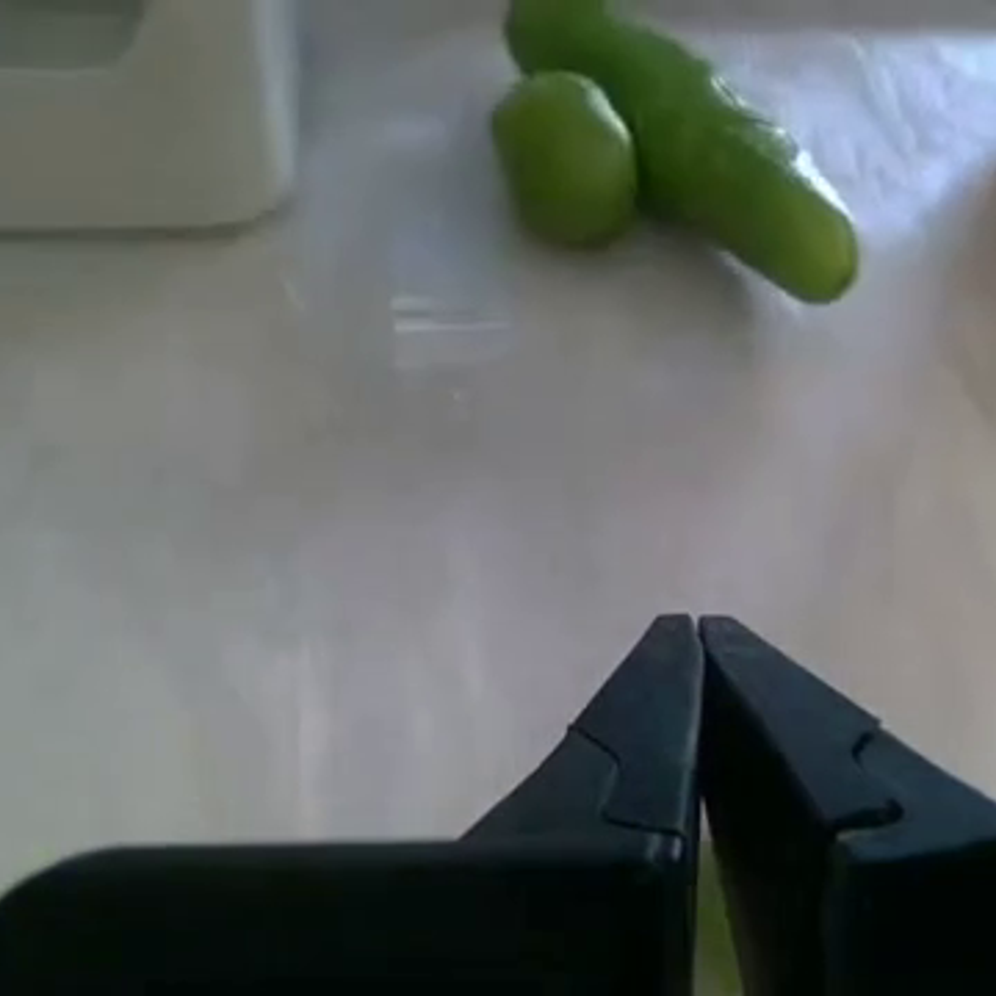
Prompt: In the real world, how wide is the lime at x=563, y=136? A rough figure will do. Reply in plain English.
Response: Something like 42 mm.

Prompt: distance the lime at x=563, y=136 and the cucumber at x=729, y=175
A rough figure will do. Reply in plain English.
Response: Close to 53 mm.

